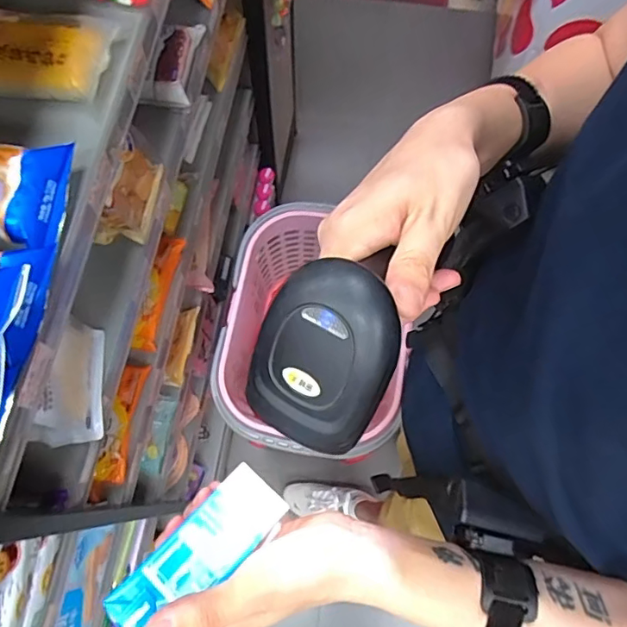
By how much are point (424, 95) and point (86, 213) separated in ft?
6.604

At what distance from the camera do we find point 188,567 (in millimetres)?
291

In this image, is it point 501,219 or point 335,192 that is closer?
point 501,219

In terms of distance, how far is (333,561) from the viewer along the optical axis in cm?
30.9

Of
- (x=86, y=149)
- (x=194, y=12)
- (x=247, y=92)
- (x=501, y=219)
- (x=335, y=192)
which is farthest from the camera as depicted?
(x=335, y=192)

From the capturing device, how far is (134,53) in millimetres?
555

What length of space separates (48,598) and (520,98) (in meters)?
0.627

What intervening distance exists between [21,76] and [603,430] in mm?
575

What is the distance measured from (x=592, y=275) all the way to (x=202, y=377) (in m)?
0.985

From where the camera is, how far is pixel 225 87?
977 millimetres

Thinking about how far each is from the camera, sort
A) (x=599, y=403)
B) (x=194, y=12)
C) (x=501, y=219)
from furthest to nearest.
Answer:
(x=194, y=12) > (x=501, y=219) > (x=599, y=403)

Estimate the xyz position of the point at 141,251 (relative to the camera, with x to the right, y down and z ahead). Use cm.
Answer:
(-22.2, -8.0, 67.1)

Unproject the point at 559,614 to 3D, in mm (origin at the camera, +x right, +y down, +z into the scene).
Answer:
(153, 188, 335)

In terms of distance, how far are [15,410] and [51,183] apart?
0.203 meters

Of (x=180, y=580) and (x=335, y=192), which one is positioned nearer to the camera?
(x=180, y=580)

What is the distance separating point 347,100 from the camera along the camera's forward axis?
78.32 inches

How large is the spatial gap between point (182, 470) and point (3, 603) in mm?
653

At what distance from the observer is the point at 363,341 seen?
24.7 cm

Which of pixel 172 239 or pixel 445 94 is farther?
pixel 445 94

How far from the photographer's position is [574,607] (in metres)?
0.340

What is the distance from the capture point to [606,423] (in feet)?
0.922

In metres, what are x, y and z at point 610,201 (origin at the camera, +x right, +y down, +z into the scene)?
(0.146, -0.056, 0.266)

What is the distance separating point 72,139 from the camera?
51.9 centimetres
